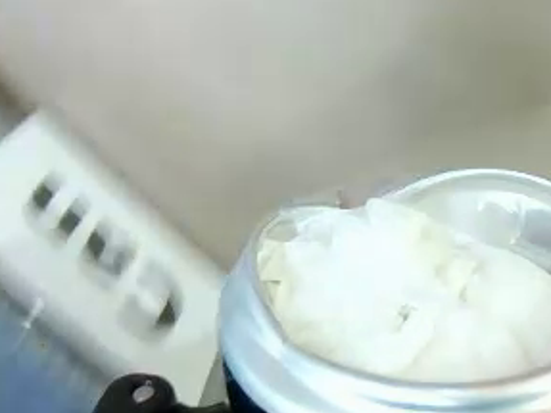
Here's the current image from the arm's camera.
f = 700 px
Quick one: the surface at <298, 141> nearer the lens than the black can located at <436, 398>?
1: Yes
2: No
2
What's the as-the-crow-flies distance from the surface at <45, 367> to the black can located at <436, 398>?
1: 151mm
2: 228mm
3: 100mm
1
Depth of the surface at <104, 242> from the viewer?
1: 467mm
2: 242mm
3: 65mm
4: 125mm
2
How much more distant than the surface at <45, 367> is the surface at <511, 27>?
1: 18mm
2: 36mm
2
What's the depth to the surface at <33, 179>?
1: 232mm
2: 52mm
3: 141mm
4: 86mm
1
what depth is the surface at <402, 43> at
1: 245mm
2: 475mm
1
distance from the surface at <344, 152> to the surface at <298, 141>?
18mm.
